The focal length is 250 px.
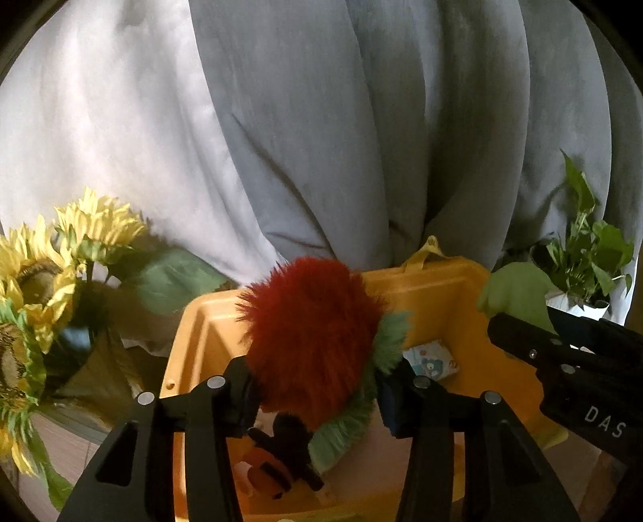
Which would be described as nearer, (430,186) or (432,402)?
(432,402)

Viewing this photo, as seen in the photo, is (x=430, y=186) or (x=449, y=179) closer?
(x=449, y=179)

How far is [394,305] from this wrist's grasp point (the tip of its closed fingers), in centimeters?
12.2

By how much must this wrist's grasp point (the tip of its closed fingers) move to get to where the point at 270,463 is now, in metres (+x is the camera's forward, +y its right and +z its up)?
(0.007, -0.034, -0.104)

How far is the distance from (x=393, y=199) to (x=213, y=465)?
253mm

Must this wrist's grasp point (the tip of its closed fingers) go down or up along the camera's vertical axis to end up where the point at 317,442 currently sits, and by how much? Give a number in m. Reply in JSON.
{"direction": "down", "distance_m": 0.025}

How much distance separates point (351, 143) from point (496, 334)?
17.1 centimetres

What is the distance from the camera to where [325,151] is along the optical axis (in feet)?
0.60

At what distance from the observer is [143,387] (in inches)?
6.51

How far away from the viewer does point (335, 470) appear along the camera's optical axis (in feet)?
0.58

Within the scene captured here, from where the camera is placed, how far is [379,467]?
17.6cm

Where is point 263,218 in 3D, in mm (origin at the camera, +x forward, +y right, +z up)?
(292, -67, 67)

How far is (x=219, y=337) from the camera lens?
20.4 centimetres

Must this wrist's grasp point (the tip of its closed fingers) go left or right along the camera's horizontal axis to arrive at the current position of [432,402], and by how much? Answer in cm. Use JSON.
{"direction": "right", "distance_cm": 3.6}

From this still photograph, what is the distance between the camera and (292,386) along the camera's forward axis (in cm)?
7.7

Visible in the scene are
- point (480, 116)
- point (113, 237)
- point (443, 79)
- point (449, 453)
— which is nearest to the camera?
point (449, 453)

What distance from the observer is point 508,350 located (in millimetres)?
95

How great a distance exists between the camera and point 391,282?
0.22 m

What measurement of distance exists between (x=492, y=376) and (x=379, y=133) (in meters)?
0.26

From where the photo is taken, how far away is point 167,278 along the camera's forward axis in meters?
0.19

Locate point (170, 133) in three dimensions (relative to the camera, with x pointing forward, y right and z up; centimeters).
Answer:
(16.1, -12.8, 12.1)

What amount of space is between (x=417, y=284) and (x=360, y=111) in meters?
0.16

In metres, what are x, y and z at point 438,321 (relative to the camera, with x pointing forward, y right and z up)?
(0.254, 0.136, -0.055)

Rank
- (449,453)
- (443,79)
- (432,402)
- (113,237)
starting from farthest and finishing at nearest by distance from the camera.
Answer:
(443,79), (113,237), (432,402), (449,453)

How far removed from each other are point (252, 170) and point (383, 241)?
16.4cm

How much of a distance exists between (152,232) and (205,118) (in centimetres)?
13.3

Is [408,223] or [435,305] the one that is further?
[408,223]
